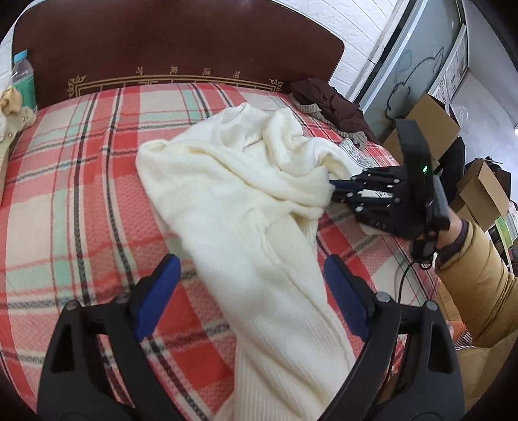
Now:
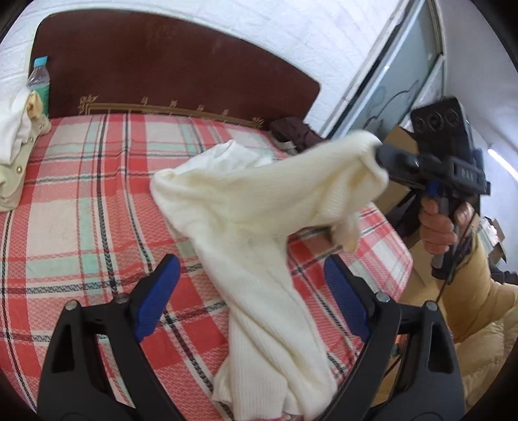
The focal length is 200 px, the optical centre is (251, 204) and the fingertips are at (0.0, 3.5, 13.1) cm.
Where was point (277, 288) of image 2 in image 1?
[298, 297]
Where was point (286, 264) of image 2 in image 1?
[315, 260]
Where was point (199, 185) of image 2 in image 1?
[197, 158]
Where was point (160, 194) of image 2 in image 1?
[148, 173]
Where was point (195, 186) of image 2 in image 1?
[191, 158]
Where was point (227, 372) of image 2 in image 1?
[230, 412]
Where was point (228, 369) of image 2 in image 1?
[232, 405]
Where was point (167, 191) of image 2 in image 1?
[155, 168]
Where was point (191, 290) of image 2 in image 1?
[185, 307]
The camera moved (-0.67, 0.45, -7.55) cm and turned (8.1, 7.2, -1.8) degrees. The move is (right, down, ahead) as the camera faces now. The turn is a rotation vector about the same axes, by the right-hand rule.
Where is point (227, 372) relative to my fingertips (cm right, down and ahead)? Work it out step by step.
In image 1: (230, 412)
Lens distortion: too large to triangulate
Depth ≈ 13.3 cm
Right of the camera ≈ -2.2 cm
Down from the camera ≈ 15.4 cm
Offset = (right, down, depth) - fingertips = (-2.2, 15.4, 13.3) - (0.0, 3.5, 13.1) = (-2.2, 11.9, 0.2) cm
Is that point where the fingertips would close? no
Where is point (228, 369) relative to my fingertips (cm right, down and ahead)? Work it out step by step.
In image 1: (232, 405)
Lens distortion: too large to triangulate
Depth ≈ 13.6 cm
Right of the camera ≈ -2.1 cm
Down from the camera ≈ 15.1 cm
Offset = (right, down, depth) - fingertips = (-2.1, 15.1, 13.6) - (0.0, 3.5, 13.1) = (-2.1, 11.6, 0.5) cm
Is that point where the fingertips would close? no
